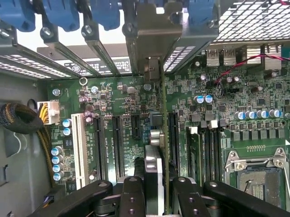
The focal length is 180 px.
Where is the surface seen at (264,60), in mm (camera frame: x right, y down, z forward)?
(116, -49, 172)

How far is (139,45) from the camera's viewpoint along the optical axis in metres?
0.10

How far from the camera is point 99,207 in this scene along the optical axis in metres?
0.09

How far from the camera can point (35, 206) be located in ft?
0.56

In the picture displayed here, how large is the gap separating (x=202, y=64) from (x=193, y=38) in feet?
0.35

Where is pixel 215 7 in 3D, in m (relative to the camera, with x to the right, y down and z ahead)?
(0.035, -0.051, 0.087)

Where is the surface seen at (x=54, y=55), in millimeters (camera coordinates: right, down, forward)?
(-58, -35, 113)

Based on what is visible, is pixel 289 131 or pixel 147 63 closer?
pixel 147 63

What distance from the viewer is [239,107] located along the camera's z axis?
0.660 ft

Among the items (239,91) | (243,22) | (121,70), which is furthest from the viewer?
(239,91)

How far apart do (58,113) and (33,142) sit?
3.7 centimetres

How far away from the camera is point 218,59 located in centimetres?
18.9

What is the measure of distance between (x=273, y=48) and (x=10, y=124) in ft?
0.78

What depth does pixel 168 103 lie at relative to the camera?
0.653 feet

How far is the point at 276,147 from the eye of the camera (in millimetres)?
203

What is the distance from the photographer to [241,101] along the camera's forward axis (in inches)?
7.92

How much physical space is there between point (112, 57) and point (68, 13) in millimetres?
49

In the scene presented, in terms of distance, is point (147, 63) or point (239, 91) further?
point (239, 91)

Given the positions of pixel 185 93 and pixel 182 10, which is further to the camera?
pixel 185 93

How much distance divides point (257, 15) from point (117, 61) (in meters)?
0.10

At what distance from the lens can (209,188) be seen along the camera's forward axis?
0.10 m

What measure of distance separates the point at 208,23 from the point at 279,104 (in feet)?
0.57

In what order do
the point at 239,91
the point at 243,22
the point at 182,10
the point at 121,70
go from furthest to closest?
1. the point at 239,91
2. the point at 121,70
3. the point at 243,22
4. the point at 182,10
